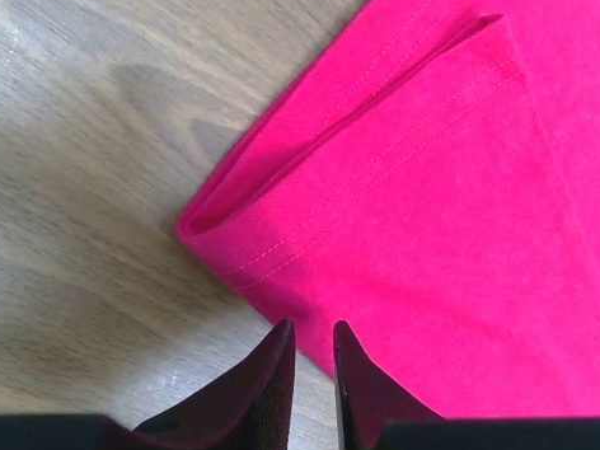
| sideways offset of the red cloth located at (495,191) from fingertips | Right by 7.0 cm |
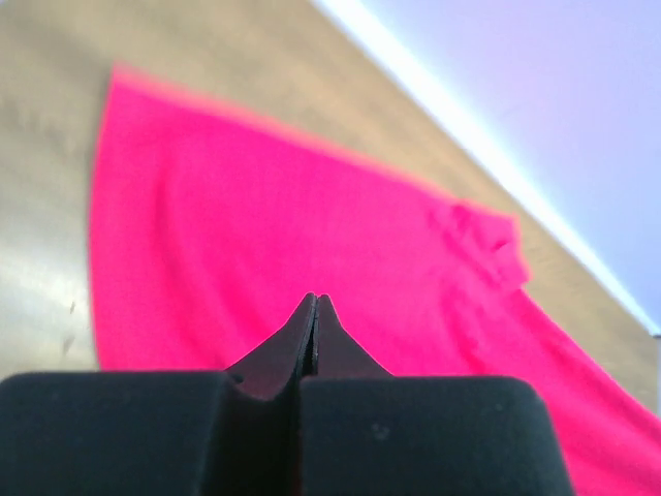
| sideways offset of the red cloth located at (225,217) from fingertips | Left by 8.8 cm |
